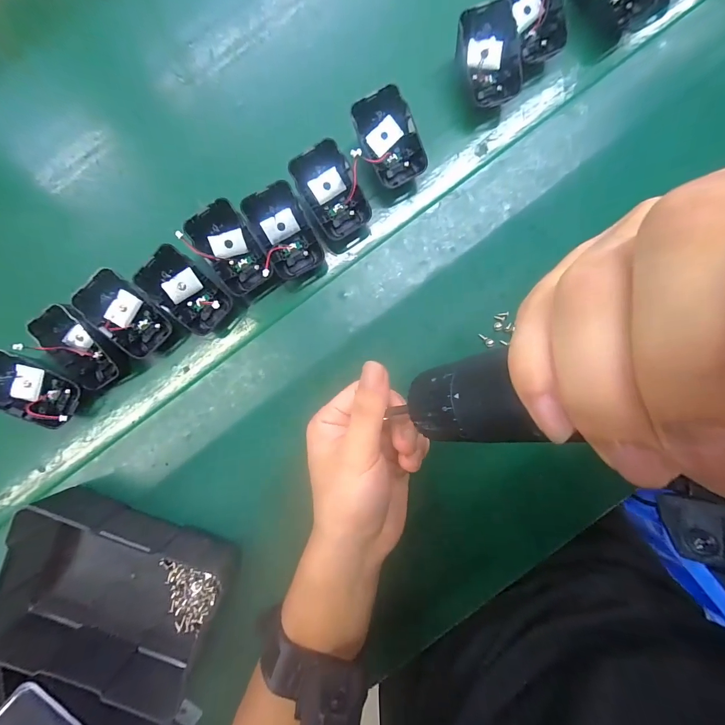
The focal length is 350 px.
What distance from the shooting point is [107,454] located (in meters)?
0.298

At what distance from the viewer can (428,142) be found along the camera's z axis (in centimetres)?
32.8

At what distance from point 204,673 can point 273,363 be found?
10.86 inches

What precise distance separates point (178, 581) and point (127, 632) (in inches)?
2.59

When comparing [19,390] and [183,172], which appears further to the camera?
[183,172]

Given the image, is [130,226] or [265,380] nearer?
[265,380]

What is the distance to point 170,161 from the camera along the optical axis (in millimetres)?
514

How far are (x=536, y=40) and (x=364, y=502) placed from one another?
396 mm

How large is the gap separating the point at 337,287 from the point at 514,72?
9.02 inches

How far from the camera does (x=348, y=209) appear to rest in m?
0.303

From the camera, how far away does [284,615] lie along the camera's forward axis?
228mm

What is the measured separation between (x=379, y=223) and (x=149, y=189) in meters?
0.427

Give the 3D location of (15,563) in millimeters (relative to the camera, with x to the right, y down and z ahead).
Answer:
(-260, 150, 262)

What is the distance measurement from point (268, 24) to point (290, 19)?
20 mm

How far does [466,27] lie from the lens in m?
0.289

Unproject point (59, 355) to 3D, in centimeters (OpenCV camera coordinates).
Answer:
(-25.7, -0.6, 29.7)

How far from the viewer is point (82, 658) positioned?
0.286 metres

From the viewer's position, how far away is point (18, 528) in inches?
10.15

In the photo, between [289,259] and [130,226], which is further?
[130,226]

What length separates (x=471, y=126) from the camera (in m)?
0.321

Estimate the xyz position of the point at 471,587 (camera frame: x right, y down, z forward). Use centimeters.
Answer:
(9.3, 19.3, 30.7)
